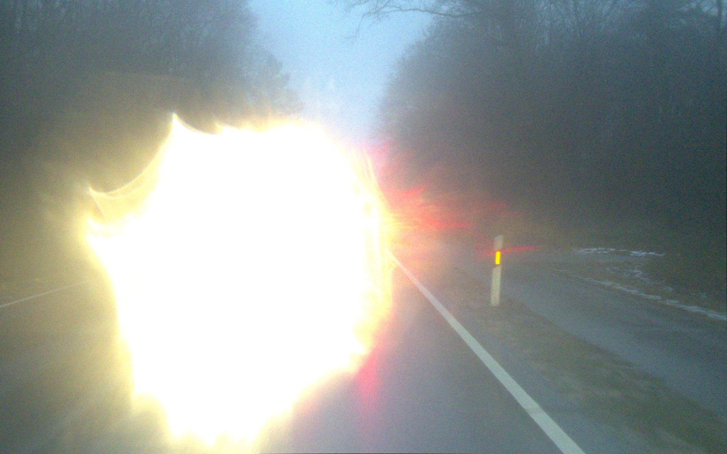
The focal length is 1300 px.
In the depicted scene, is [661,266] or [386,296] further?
[661,266]

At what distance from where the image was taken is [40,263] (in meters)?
42.2

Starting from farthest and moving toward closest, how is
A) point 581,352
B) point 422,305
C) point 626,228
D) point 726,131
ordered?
1. point 626,228
2. point 726,131
3. point 422,305
4. point 581,352

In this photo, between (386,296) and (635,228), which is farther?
(635,228)

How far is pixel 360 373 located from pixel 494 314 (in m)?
4.55

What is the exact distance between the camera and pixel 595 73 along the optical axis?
175 feet

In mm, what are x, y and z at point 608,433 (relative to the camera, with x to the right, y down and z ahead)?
(1665, 1411, 8734)

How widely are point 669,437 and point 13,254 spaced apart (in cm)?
3507

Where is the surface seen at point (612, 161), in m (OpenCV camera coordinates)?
(10.47, -2.52, 54.02)

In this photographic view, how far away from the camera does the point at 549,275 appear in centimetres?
1913

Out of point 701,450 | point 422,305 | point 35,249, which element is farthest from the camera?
point 35,249

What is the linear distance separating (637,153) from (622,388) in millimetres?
44103

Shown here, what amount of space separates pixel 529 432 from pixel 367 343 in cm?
1419

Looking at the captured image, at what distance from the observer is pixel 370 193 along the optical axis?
2307 cm

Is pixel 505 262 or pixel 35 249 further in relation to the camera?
pixel 35 249

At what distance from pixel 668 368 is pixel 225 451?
625 cm

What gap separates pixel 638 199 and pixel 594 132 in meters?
3.32

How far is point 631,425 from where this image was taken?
9.09 m

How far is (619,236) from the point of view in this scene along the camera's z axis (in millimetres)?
46312

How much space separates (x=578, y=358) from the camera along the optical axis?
12.9 m

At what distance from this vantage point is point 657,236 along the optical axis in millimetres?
45662

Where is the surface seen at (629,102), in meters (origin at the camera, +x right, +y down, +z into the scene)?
(11.12, -4.93, 53.82)

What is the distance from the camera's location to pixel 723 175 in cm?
3343
